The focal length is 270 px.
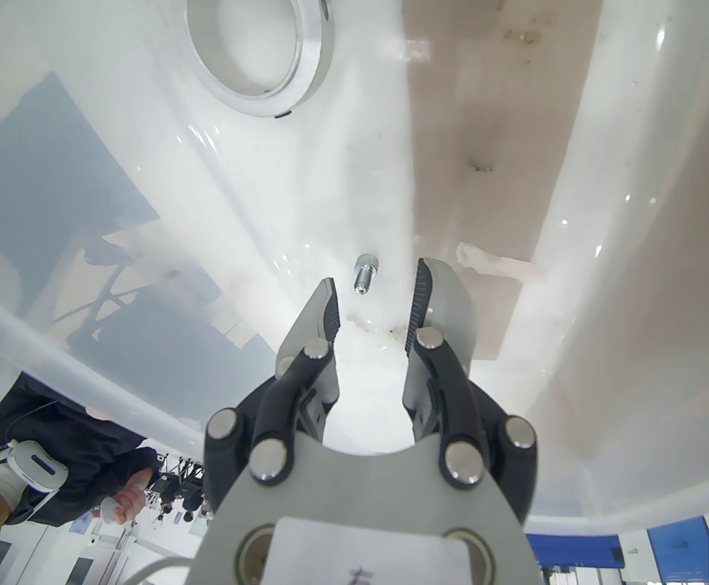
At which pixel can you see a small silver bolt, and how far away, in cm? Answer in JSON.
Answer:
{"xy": [361, 273], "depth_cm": 14.0}

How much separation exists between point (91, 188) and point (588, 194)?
0.229 metres

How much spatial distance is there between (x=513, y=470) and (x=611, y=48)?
0.407 feet

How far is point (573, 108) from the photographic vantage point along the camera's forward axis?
87 mm

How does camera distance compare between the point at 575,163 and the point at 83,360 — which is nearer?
the point at 83,360

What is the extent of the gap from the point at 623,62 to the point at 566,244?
72 mm

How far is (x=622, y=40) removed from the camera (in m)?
0.072

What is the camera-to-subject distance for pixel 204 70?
0.276ft

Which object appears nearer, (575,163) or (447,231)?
(575,163)

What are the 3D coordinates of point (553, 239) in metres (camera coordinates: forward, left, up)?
(0.123, -0.089, 0.019)

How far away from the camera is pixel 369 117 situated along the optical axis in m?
0.098

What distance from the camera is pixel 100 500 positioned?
2.190 feet

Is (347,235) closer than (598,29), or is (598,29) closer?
(598,29)

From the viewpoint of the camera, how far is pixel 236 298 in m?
0.183

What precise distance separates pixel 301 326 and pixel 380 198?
0.218ft

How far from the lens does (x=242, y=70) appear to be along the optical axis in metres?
0.089

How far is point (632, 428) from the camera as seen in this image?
0.398 ft

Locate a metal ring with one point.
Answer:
(259,54)

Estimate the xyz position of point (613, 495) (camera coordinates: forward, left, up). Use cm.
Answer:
(12.9, -13.3, -11.6)
